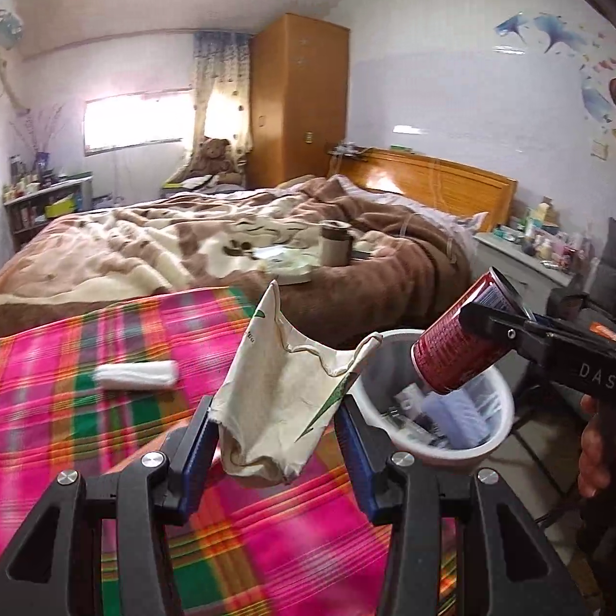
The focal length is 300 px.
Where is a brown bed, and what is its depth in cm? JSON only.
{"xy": [210, 242], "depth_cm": 84.6}
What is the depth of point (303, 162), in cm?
194.8
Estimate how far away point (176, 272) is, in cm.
70.1
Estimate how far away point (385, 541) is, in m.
0.184
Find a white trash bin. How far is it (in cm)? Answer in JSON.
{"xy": [492, 441], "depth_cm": 25.8}
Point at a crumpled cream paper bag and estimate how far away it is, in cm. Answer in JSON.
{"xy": [283, 397], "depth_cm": 11.5}
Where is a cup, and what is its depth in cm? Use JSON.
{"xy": [334, 242], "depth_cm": 79.7}
